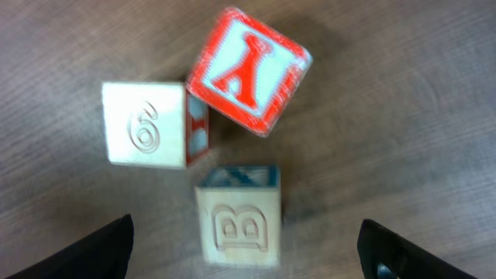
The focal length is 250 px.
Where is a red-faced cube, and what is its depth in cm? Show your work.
Location: (252, 66)
Opposite edges: (205, 46), (290, 97)
Size in the image = √((290 - 205)² + (97 - 46)²) = 99 px
Physical size ≈ 3.2 cm
Distance from the camera = focal length · physical size / size in the image = 250 · 3.2 / 99 = 8.1 cm
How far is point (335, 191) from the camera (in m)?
0.112
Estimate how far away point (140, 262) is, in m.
0.136
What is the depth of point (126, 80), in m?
0.118
